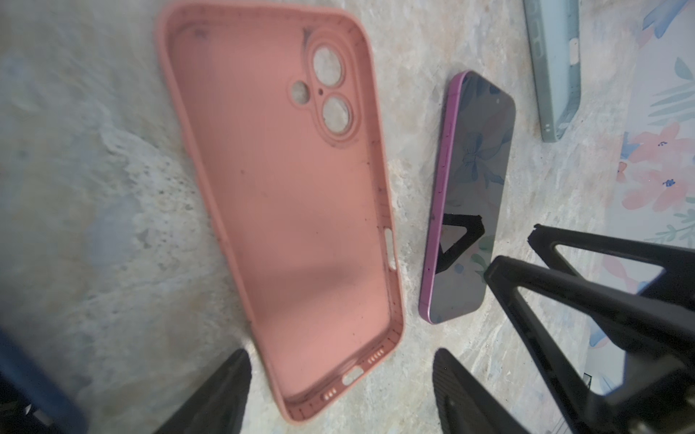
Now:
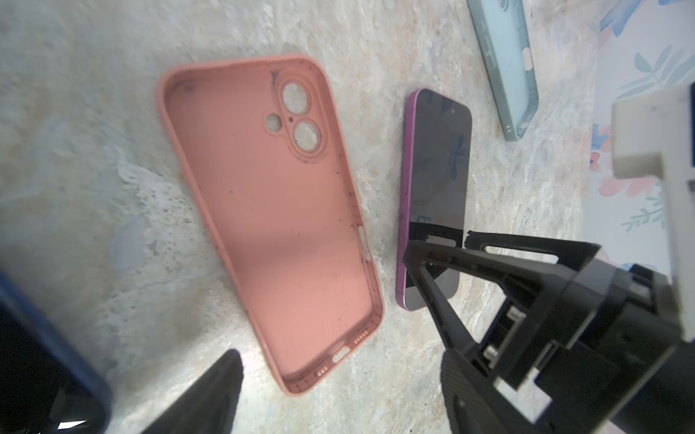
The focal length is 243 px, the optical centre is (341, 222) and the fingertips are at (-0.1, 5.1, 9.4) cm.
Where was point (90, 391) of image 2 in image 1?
[53, 418]
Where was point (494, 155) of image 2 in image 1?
[530, 156]
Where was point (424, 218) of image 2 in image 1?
[457, 221]
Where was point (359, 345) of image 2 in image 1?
[374, 365]
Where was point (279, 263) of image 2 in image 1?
[293, 266]
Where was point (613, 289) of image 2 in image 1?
out of view
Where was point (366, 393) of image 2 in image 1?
[379, 412]
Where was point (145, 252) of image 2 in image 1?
[134, 244]
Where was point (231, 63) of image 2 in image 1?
[256, 6]
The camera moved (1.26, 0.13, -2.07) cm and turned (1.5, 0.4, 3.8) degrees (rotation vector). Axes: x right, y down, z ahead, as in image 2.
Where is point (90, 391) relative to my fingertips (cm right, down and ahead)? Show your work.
In image 1: (53, 418)
Lens distortion: small
Without the rotation = (53, 418) rotated by (-1.5, -0.4, -3.8) degrees = (56, 450)
Disparity in y = 450 − 391 = 59 px
Pixels from centre = 450 − 222 = 228 px
Depth = (focal length × move down − pixels from centre × move ahead) ÷ disparity = (243 × 0.13 − 228 × (-2.07)) ÷ 59 = (31.59 − (-471.96)) ÷ 59 = 503.55 ÷ 59 = 8.5 cm
Right of the camera ≈ -8.9 cm
Down from the camera ≈ 5.6 cm
From the fingertips = (right, down, depth) − fingertips = (-8.9, 5.6, 8.5) − (-0.1, 5.1, 9.4) = (-8.8, 0.5, -0.9) cm
Between the fingers? no
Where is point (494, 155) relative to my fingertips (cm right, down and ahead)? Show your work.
In image 1: (530, 156)
Lens distortion: small
Without the rotation = (530, 156) rotated by (-1.5, -0.4, -3.8) degrees = (521, 151)
Disparity in x = 521 − 494 = 27 px
Pixels from centre = 521 − 341 = 180 px
Depth = (focal length × move right − pixels from centre × move ahead) ÷ disparity = (243 × 1.26 − 180 × (-2.07)) ÷ 27 = (306.18 − (-372.6)) ÷ 27 = 678.78 ÷ 27 = 25.1 cm
Right of the camera ≈ 15.8 cm
Down from the camera ≈ -6.5 cm
From the fingertips = (right, down, depth) − fingertips = (15.8, -6.5, 25.1) − (-0.1, 5.1, 9.4) = (15.9, -11.6, 15.7) cm
Between the fingers? no
